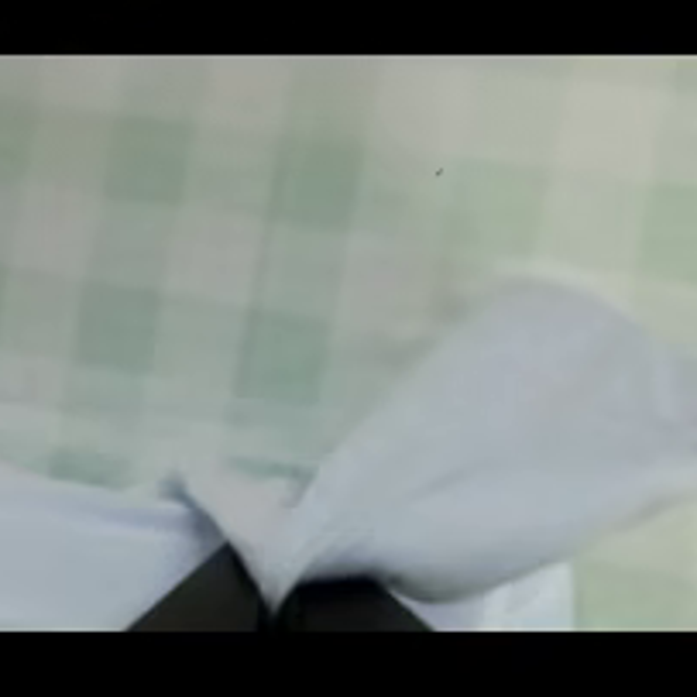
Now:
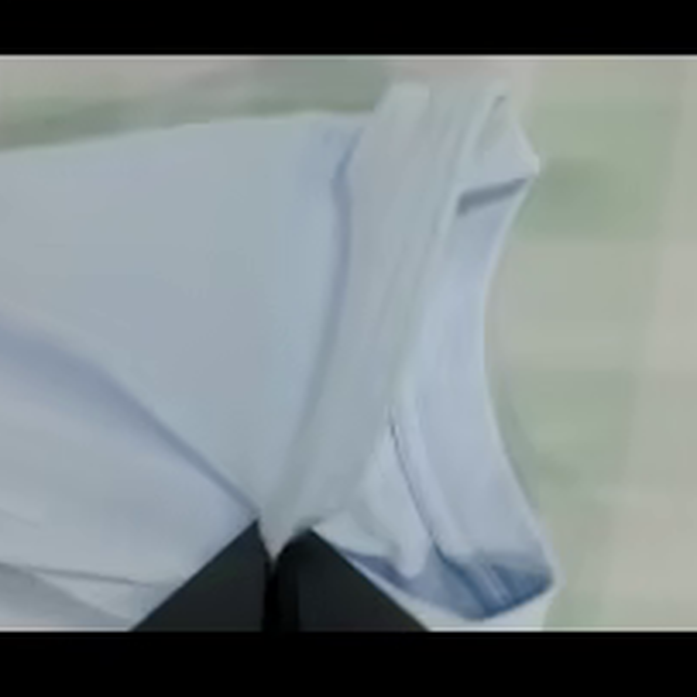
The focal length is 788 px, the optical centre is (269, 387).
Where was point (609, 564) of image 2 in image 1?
out of view
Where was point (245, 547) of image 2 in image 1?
on the gripper
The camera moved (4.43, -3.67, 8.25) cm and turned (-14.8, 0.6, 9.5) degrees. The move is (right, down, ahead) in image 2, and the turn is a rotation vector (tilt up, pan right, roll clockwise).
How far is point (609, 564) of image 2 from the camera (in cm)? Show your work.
Same point in image 1: out of view, so can't triangulate
Estimated depth ≈ 25.2 cm
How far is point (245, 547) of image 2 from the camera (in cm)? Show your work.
Same point in image 1: it moves with the camera, so can't triangulate
Estimated depth ≈ 17.3 cm
